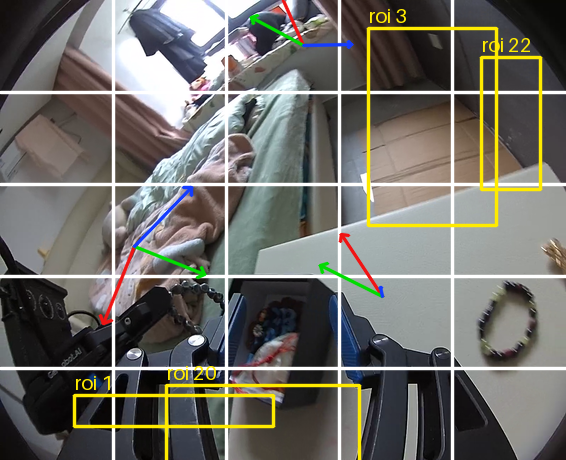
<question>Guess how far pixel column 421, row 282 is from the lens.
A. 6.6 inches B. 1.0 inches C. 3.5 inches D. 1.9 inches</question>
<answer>A</answer>
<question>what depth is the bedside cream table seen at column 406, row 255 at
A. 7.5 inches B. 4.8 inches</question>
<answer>A</answer>
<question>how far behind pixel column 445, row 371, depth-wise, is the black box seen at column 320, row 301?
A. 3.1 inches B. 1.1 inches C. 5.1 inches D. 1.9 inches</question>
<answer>C</answer>
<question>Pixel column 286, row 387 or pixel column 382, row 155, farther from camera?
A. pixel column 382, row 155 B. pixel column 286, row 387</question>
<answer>A</answer>
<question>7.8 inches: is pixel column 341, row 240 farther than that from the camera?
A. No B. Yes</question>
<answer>B</answer>
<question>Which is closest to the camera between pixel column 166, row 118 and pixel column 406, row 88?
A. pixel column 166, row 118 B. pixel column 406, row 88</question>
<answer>B</answer>
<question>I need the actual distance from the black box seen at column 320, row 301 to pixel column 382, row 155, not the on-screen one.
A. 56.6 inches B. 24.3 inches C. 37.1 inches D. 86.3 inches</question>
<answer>C</answer>
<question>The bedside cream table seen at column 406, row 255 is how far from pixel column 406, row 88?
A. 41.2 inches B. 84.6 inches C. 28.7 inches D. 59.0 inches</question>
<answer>D</answer>
